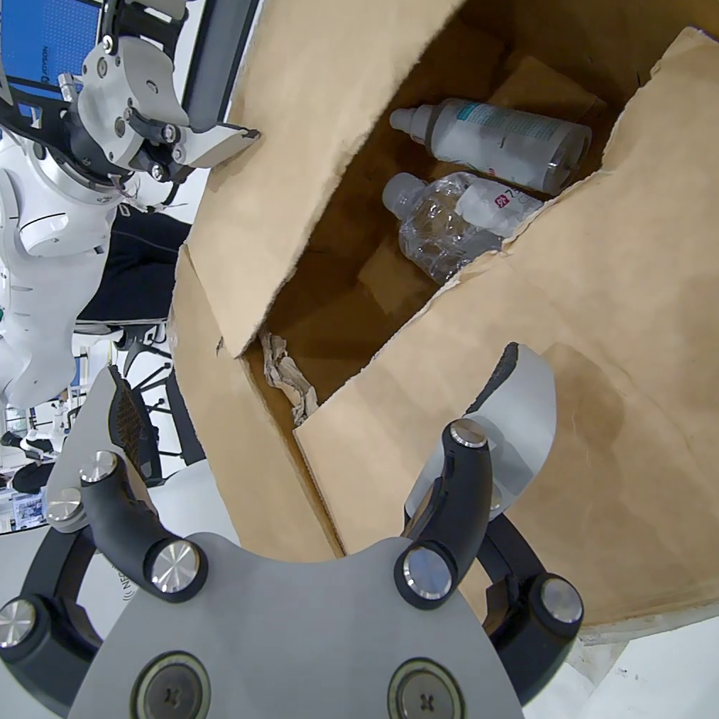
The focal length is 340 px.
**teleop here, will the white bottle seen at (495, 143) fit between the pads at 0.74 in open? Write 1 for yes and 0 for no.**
0

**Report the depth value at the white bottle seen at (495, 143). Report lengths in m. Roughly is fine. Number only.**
0.20

